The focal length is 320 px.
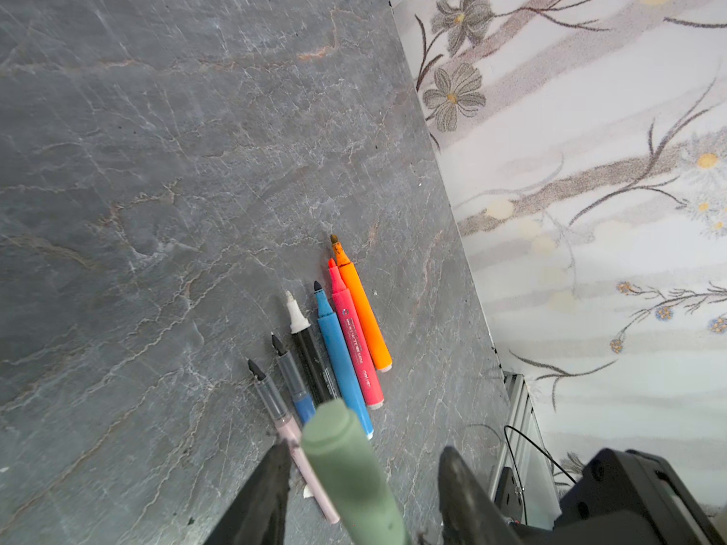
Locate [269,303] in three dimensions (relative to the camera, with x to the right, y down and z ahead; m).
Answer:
(-0.063, 0.020, 0.220)

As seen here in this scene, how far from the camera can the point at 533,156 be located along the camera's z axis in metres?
0.535

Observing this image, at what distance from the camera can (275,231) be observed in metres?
0.237

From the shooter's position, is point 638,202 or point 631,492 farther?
point 638,202

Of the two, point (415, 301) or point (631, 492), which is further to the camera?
point (415, 301)

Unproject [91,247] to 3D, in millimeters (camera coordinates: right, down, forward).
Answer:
(-125, -11, 150)

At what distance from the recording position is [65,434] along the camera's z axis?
0.431 feet

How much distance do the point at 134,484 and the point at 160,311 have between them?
7.3 cm

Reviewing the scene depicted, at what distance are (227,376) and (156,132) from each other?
0.136 m

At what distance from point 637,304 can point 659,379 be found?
0.420 ft

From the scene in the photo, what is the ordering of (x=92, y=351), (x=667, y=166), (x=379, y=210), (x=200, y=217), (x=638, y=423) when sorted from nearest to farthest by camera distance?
1. (x=92, y=351)
2. (x=200, y=217)
3. (x=379, y=210)
4. (x=667, y=166)
5. (x=638, y=423)

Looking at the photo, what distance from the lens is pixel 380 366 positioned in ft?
0.937

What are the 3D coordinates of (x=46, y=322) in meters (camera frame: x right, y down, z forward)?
(-0.130, 0.019, 0.133)

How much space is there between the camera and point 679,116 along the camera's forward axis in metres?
0.434

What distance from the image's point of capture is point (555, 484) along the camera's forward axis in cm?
65.8

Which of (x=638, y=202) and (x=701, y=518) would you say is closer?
(x=701, y=518)

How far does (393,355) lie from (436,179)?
297mm

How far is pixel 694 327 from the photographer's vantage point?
49.1 cm

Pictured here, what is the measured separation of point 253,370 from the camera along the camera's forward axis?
195 mm

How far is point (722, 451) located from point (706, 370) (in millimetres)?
138

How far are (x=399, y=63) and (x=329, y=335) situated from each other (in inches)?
16.33

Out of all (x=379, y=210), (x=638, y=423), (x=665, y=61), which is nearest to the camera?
(x=379, y=210)

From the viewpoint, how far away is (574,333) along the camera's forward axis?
580 mm
